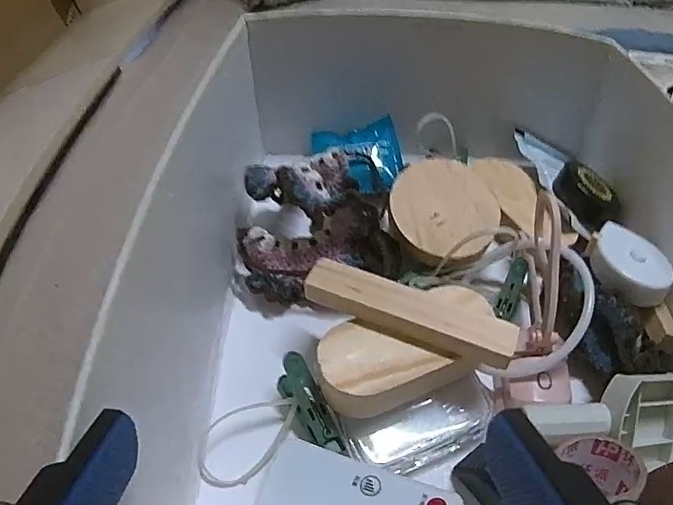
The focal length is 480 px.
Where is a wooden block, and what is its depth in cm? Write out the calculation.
Position in the image: (387, 305)
Edge pixels: (306, 280), (516, 348)
Apparent size = √((516 - 306)² + (348 - 280)²) = 221 px
Physical size ≈ 9.6 cm
Distance = focal length × physical size / apparent size = 480 × 9.6 / 221 = 20.9 cm
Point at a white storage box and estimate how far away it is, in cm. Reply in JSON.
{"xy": [180, 351], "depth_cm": 18.8}
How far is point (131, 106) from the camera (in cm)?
48.5
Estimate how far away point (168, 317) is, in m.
0.175
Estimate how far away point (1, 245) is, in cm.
35.5
